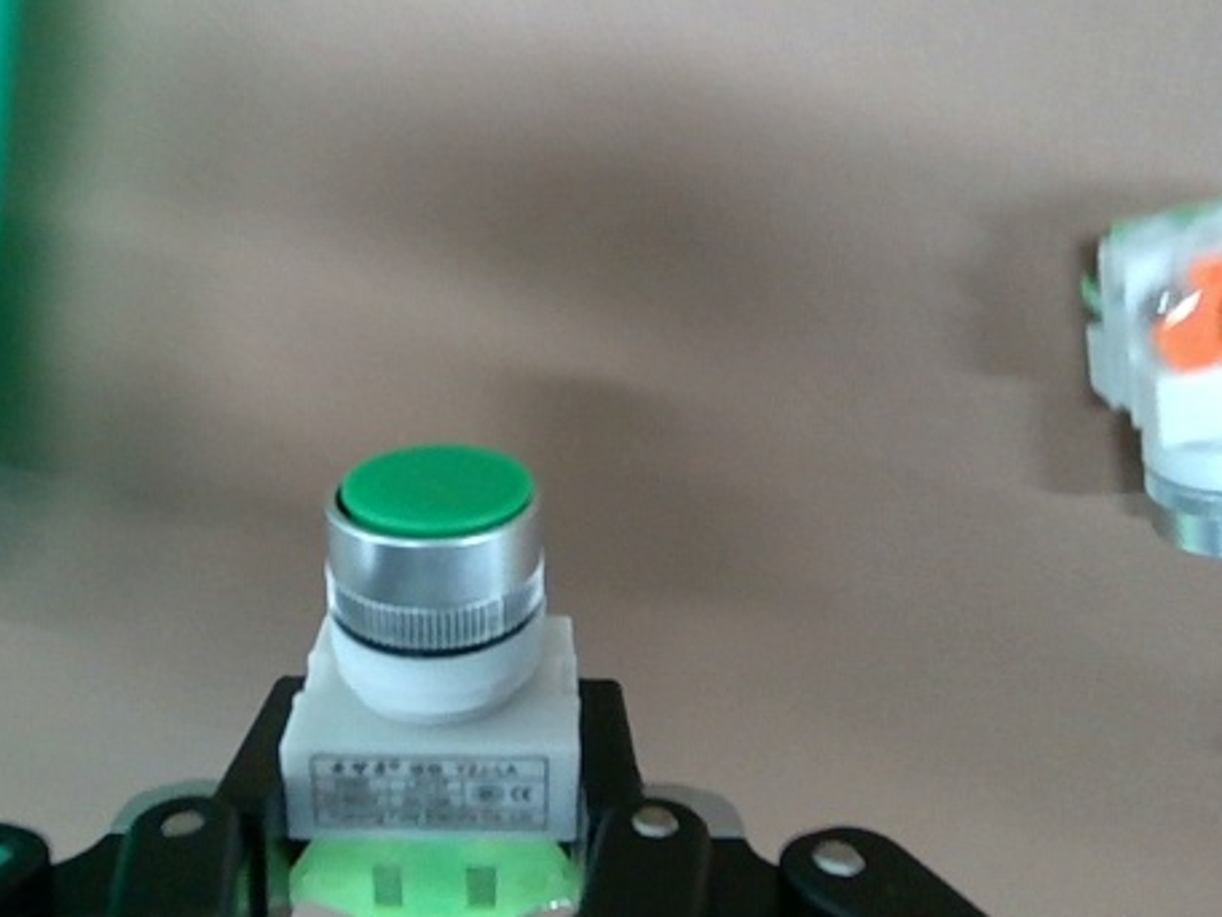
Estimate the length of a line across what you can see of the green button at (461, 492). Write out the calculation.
True size ≈ 2.5 cm
Opposite edges: (338, 492), (531, 492)
Size in the image = 531 - 338 = 193 px
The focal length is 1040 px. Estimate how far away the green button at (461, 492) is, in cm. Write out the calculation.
Depth = focal length · true size / size in the image = 1040 · 2.5 / 193 = 13.5 cm
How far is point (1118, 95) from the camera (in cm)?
19.0
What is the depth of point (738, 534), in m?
0.23
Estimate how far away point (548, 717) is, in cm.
13.1
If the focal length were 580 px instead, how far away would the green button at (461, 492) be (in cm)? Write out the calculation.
Depth = focal length · true size / size in the image = 580 · 2.5 / 193 = 7.5 cm
